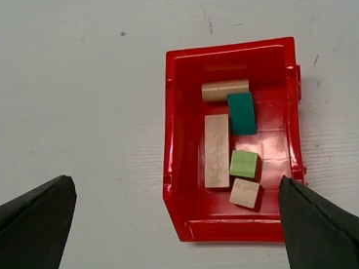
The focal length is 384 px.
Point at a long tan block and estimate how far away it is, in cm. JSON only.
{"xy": [216, 150], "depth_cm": 38.4}
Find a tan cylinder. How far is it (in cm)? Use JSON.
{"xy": [225, 90], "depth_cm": 39.5}
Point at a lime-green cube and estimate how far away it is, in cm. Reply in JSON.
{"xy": [244, 165], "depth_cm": 37.4}
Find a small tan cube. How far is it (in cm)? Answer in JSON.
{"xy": [246, 193], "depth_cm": 36.9}
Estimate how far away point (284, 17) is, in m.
0.423
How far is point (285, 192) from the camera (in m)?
0.142
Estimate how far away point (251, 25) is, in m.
0.432
